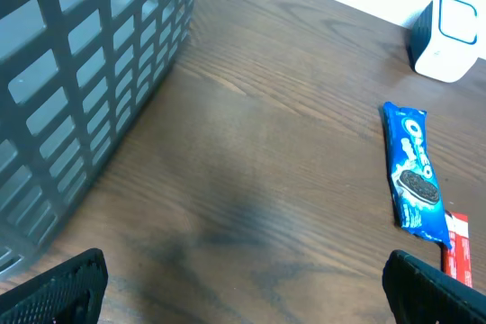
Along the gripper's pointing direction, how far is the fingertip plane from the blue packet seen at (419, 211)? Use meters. 0.195 m.
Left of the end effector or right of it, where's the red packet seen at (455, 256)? Right.
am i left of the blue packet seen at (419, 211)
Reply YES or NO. YES.
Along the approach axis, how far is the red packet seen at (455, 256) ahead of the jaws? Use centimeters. 17.1 cm.
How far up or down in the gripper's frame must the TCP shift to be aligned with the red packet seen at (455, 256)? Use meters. Down: 0.160 m.
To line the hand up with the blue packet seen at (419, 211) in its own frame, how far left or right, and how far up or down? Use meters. Right: 0.196 m; down: 0.117 m.
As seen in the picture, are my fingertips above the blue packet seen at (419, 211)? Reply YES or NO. NO.
